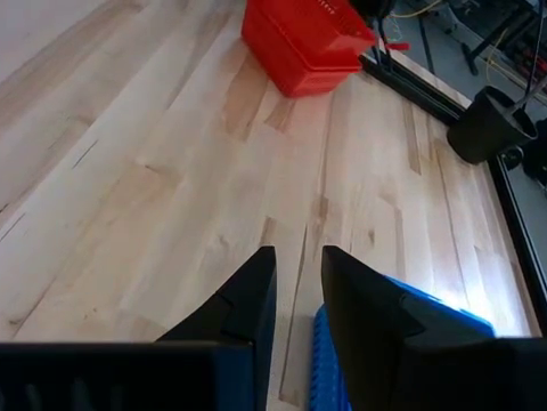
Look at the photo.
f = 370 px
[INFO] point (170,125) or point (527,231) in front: point (170,125)
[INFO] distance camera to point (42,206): 27 centimeters
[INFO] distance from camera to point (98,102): 34 centimeters
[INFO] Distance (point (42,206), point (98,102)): 12 centimeters
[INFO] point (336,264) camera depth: 9 centimeters
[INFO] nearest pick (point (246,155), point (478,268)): point (246,155)
